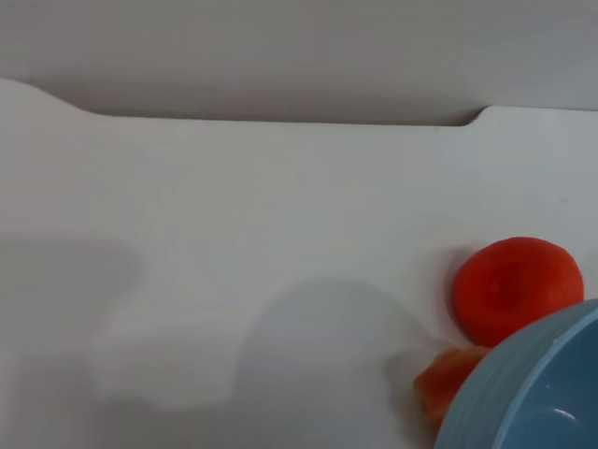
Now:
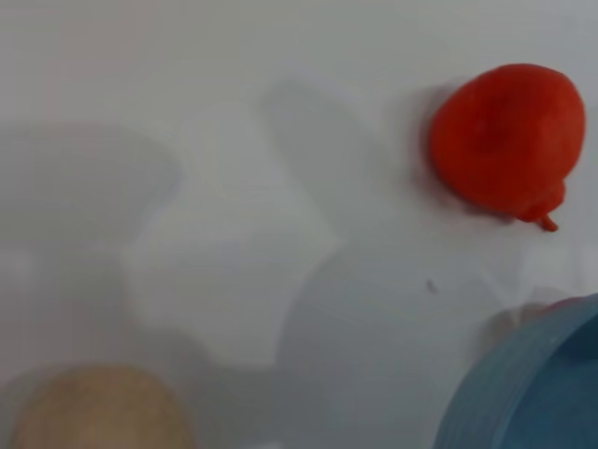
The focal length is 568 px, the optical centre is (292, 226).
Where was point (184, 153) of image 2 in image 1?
[255, 292]
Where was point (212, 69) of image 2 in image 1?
[280, 225]
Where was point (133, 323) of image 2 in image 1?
[208, 436]
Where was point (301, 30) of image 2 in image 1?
[349, 197]
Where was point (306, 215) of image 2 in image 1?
[350, 352]
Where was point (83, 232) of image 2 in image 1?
[175, 354]
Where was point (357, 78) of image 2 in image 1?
[392, 237]
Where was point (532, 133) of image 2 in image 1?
[539, 297]
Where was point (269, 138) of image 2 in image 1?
[322, 284]
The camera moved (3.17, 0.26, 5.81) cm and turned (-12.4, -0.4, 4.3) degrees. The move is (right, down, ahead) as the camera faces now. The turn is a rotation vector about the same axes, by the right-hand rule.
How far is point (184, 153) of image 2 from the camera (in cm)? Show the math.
Match in image 1: (255, 292)
Lens distortion: small
Corrected for the turn = (255, 292) rotated by (12.4, 0.4, -4.3) degrees = (259, 171)
Shift in x = 259 - 184 = 75 px
Pixels from centre = 259 - 292 = -33 px
Depth = (focal length · move right - pixels from centre · move ahead) / shift = (568 · 3.17 - (-33) · 5.81) / 75 = (1800.56 - (-191.73)) / 75 = 1992.29 / 75 = 26.6 cm
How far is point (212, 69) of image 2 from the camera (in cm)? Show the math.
Match in image 1: (280, 225)
Lens distortion: small
Corrected for the turn = (280, 225) rotated by (12.4, 0.4, -4.3) degrees = (279, 101)
Shift in x = 279 - 212 = 67 px
Pixels from centre = 279 - 292 = -13 px
Depth = (focal length · move right - pixels from centre · move ahead) / shift = (568 · 3.17 - (-13) · 5.81) / 67 = (1800.56 - (-75.53)) / 67 = 1876.09 / 67 = 28.0 cm
